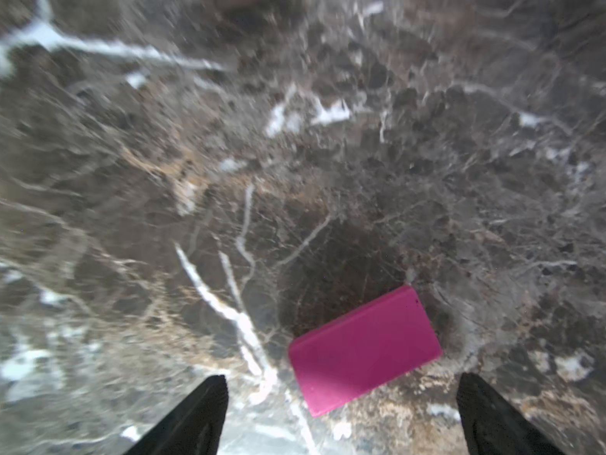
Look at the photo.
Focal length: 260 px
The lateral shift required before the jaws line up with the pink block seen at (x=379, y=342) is 16 millimetres right.
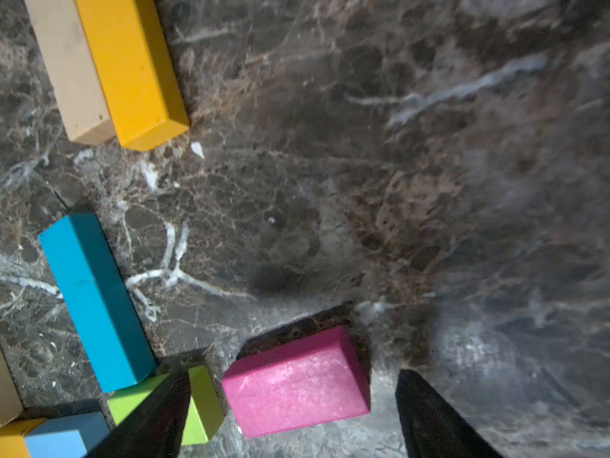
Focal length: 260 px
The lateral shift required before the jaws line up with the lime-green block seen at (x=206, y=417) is 43 millimetres left.
